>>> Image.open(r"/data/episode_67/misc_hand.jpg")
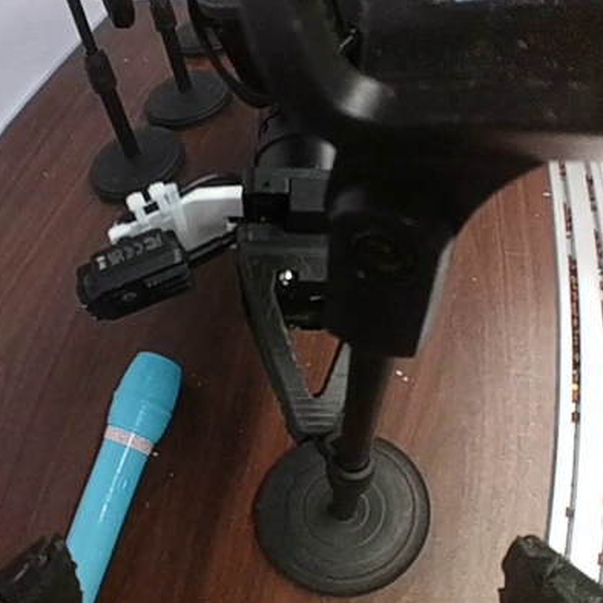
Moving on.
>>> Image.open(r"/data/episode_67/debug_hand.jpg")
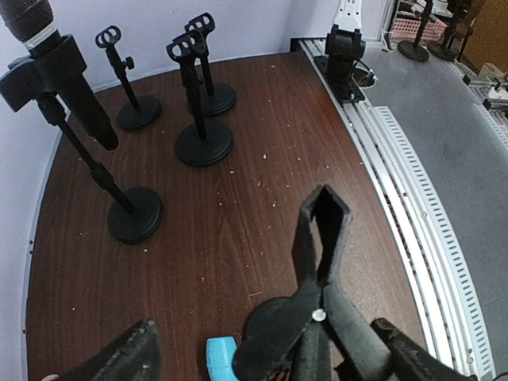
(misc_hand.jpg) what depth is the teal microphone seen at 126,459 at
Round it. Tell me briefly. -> It's about 13in away.
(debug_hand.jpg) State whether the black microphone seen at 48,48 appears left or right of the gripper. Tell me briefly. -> left
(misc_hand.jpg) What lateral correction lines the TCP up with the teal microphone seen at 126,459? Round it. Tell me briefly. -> It comes to 4in left.
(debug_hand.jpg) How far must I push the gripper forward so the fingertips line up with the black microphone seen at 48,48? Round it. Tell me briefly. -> That'd be 5in.
